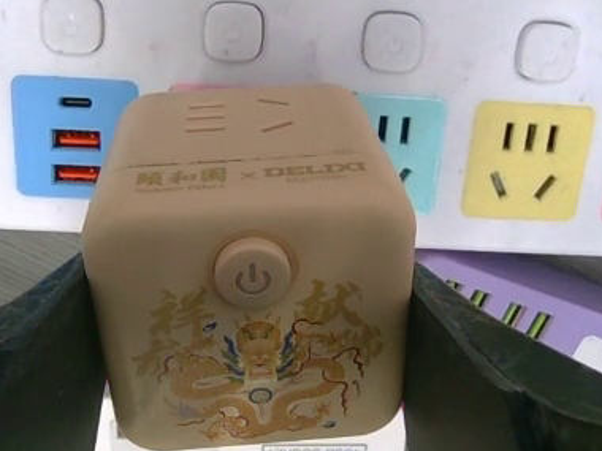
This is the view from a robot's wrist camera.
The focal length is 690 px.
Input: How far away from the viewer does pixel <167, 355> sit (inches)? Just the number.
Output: 4.7
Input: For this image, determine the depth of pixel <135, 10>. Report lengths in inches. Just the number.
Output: 6.8
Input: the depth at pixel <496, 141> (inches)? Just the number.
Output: 7.6
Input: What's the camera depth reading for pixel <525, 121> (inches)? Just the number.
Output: 7.5
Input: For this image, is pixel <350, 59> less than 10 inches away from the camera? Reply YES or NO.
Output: YES
